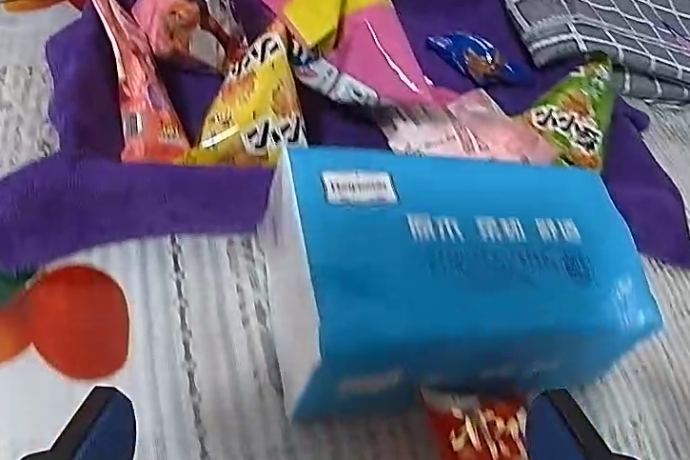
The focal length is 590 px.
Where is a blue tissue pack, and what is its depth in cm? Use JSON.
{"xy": [412, 271], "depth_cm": 19.3}
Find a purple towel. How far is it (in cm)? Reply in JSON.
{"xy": [79, 199], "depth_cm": 21.3}
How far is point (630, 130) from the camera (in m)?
0.338
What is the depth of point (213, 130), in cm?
24.4
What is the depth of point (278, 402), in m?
0.216
